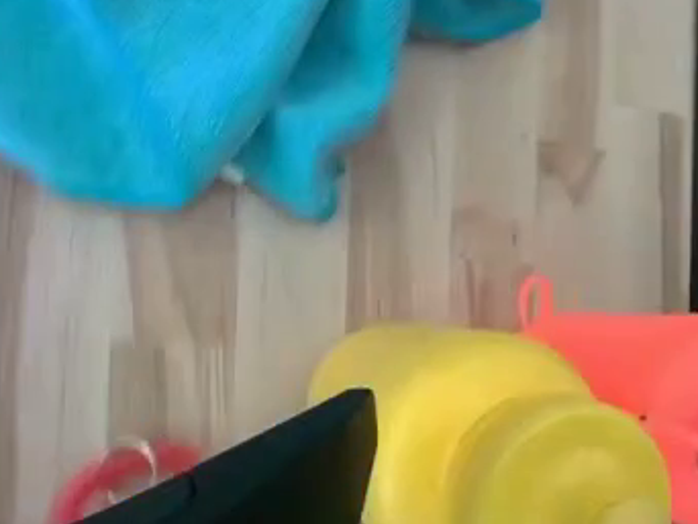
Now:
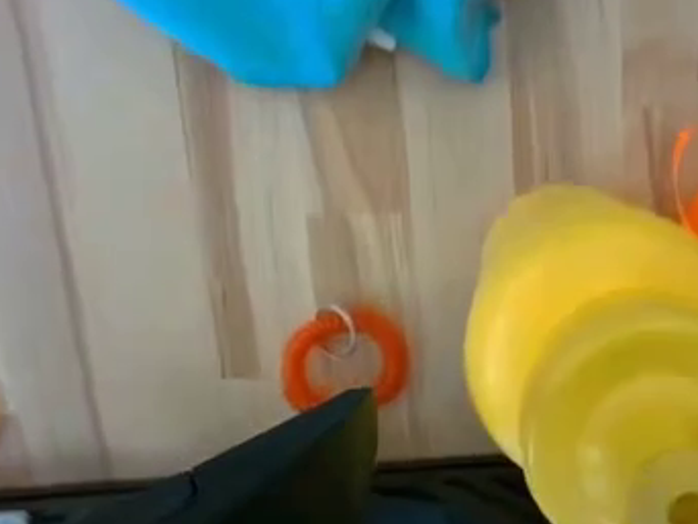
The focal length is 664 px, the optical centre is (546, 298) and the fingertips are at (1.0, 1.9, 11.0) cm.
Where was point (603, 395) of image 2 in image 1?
[542, 469]
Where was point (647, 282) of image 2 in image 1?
[544, 386]
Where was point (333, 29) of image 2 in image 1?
[191, 155]
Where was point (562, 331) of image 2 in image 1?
[483, 427]
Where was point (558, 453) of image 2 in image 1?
out of view
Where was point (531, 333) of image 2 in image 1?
[438, 435]
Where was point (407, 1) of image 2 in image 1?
[265, 141]
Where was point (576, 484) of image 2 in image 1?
out of view
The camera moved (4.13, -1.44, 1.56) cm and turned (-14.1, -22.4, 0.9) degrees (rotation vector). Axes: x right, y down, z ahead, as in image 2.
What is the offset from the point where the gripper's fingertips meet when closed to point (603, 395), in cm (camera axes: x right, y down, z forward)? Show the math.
Match in image 1: (542, 469)
Lens distortion: small
Without the rotation = (542, 469) rotated by (14.1, 22.4, -0.9) degrees = (813, 304)
Parallax in x = 813 - 603 = 210 px
Pixels from centre = 813 - 546 = 267 px
Depth = (focal length * move right - pixels from centre * move ahead) / parallax = (664 * 4.13 - 267 * 1.56) / 210 = (2742.32 - 416.52) / 210 = 2325.8 / 210 = 11.1 cm
Right of the camera = (x - centre x) * depth / focal length = (603 - 546) * 11.1 / 664 = 1.0 cm
Down from the camera = (y - centre y) * depth / focal length = (395 - 298) * 11.1 / 664 = 1.6 cm
Offset = (right, down, depth) - fingertips = (1.0, 1.6, 11.1) - (1.0, 1.9, 11.0) = (0.0, -0.3, 0.1) cm
Between the fingers? yes
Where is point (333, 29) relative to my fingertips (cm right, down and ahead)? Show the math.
Match in image 1: (191, 155)
Lens distortion: small
Without the rotation = (191, 155) rotated by (14.1, 22.4, -0.9) degrees = (462, 2)
Parallax in x = 462 - 333 = 129 px
Pixels from centre = 462 - 546 = -84 px
Depth = (focal length * move right - pixels from centre * move ahead) / parallax = (664 * 4.13 - (-84) * 1.56) / 129 = (2742.32 - (-131.04)) / 129 = 2873.36 / 129 = 22.3 cm
Right of the camera = (x - centre x) * depth / focal length = (333 - 546) * 22.3 / 664 = -7.2 cm
Down from the camera = (y - centre y) * depth / focal length = (29 - 298) * 22.3 / 664 = -9.0 cm
Offset = (right, down, depth) - fingertips = (-7.2, -9.0, 22.3) - (1.0, 1.9, 11.0) = (-8.2, -10.9, 11.3) cm
Between the fingers? no
